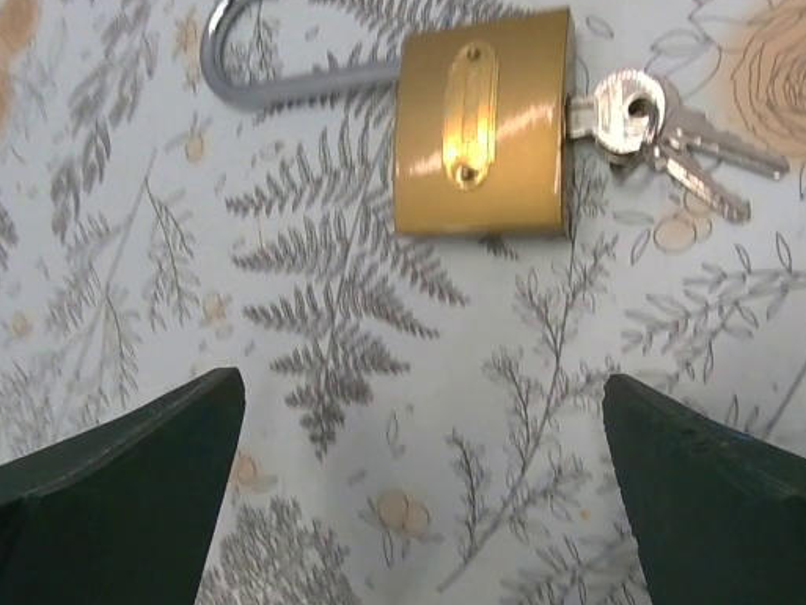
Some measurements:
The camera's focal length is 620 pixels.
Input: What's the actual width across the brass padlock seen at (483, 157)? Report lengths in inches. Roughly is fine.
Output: 2
